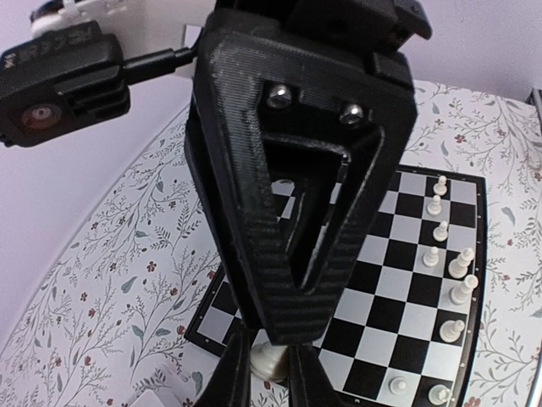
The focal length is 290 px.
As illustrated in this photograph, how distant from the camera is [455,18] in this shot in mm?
358

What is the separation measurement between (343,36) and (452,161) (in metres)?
0.346

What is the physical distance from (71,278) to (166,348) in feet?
0.830

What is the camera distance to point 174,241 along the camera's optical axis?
0.391 m

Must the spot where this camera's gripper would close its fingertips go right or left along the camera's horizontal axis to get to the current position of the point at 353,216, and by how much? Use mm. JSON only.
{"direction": "right", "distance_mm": 24}

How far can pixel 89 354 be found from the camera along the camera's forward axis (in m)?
0.310

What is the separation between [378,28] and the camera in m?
0.066

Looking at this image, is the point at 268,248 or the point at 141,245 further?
the point at 141,245

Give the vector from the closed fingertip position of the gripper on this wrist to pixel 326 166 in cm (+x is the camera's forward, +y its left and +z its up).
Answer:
(0.6, -2.0, 6.3)

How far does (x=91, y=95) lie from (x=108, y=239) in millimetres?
432

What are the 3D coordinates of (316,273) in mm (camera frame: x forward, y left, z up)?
(78, -13, -21)

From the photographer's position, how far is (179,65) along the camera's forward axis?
9.4cm

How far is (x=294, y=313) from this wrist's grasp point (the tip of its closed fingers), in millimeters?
29

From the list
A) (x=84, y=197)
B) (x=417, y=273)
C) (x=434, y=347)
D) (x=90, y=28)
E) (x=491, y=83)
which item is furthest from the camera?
(x=84, y=197)

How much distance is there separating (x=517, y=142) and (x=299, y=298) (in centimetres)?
44.4

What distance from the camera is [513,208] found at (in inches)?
10.34

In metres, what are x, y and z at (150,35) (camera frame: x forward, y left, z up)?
(0.087, 0.042, 0.059)

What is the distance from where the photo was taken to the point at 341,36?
6.9 centimetres

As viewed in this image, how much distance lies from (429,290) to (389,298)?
0.041m

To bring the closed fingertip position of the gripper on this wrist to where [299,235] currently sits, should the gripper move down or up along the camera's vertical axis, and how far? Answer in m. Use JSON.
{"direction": "up", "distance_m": 0.039}

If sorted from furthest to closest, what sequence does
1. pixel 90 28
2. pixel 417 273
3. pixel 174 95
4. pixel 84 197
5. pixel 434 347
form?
pixel 174 95 → pixel 84 197 → pixel 417 273 → pixel 434 347 → pixel 90 28

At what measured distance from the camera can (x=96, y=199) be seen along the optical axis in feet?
1.751

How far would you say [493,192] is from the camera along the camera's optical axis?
0.935 feet

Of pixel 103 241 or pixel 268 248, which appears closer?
pixel 268 248

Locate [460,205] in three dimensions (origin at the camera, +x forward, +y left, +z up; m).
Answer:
(0.275, -0.214, -0.007)

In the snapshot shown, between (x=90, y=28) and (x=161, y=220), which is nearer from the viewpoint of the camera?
(x=90, y=28)

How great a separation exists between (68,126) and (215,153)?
0.065 metres
